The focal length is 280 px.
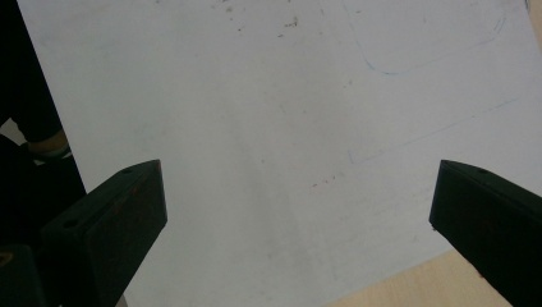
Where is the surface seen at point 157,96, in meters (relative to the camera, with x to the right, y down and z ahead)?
(-0.109, -0.055, 0.268)

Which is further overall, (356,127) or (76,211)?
(356,127)

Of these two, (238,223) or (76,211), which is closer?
(76,211)

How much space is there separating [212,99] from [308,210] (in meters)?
0.15

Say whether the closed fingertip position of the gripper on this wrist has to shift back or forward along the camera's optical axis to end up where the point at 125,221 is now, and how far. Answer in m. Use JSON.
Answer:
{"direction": "back", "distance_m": 0.043}

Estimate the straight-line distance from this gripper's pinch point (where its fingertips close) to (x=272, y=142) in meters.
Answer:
0.17

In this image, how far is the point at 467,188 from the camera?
0.256ft

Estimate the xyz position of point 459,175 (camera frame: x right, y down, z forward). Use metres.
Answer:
(0.055, 0.007, 0.081)

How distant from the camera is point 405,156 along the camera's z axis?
0.29 meters

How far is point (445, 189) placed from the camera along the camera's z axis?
3.42 inches

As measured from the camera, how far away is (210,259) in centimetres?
26.9

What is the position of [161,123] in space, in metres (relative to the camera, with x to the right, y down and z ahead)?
(-0.105, -0.029, 0.268)

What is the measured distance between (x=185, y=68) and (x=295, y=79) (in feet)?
0.36

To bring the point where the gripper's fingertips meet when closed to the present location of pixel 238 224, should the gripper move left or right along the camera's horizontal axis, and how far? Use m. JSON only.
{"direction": "left", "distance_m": 0.040}

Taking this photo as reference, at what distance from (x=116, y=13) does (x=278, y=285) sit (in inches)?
12.16

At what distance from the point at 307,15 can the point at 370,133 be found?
138 mm

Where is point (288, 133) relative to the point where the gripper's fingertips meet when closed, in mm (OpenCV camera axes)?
(9, -26, 169)

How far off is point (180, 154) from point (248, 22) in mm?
148

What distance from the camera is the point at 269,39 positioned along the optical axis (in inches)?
11.08

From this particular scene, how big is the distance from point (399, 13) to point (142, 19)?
266 millimetres

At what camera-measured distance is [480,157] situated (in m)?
0.30

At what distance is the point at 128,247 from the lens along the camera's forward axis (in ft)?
0.23

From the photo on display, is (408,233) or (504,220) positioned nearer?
(504,220)

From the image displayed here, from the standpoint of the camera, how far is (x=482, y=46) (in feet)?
1.01

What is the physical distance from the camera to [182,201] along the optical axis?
268 mm
